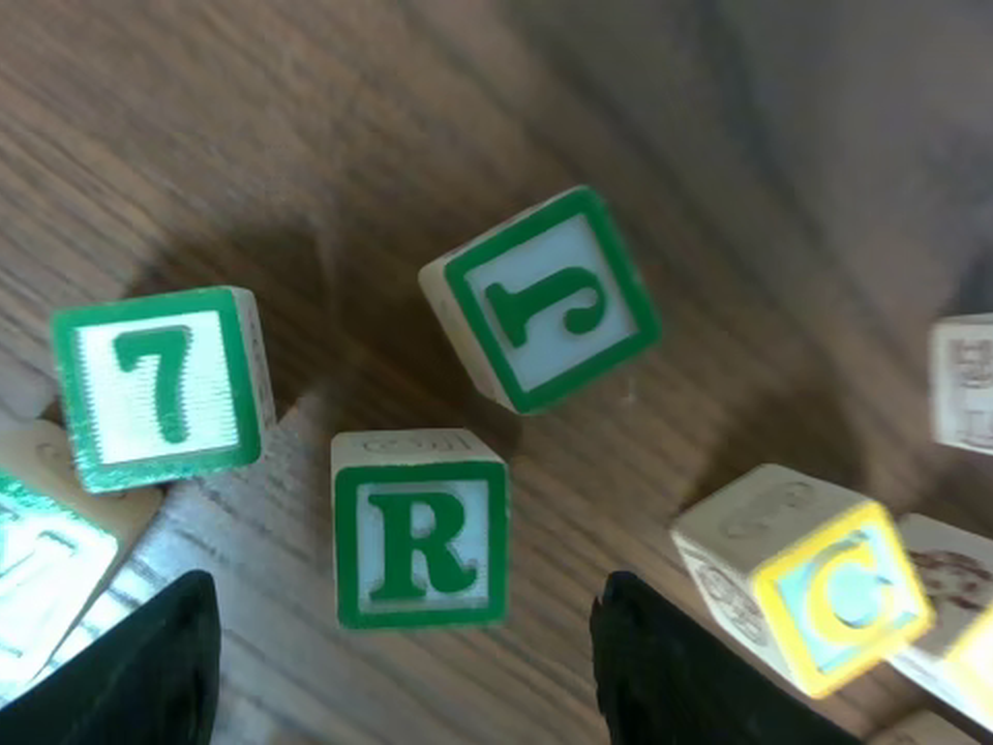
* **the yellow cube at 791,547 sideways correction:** Right: 0.07 metres.
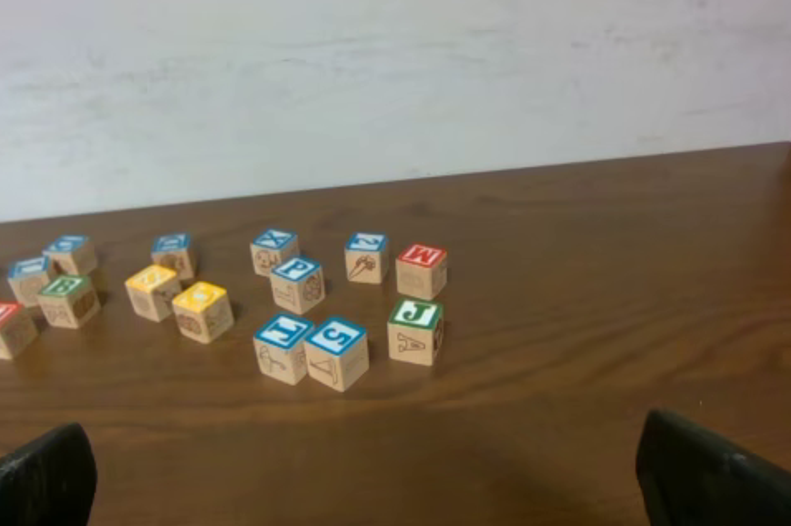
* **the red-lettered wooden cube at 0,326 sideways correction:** Left: 0.25 metres.
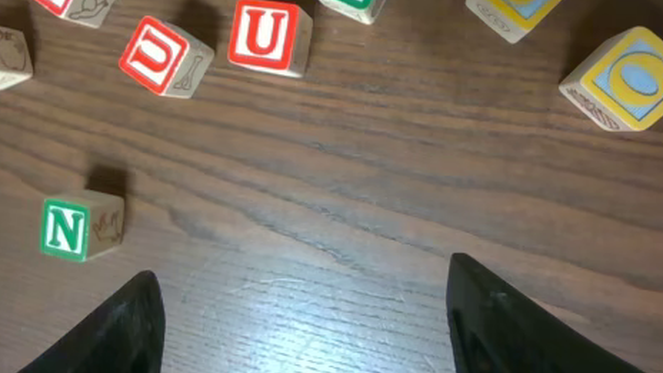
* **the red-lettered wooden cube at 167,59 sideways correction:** Left: 0.06 metres.
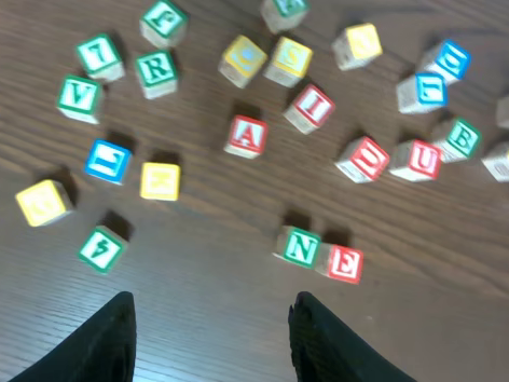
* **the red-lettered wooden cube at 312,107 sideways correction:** Right: 0.09 metres.
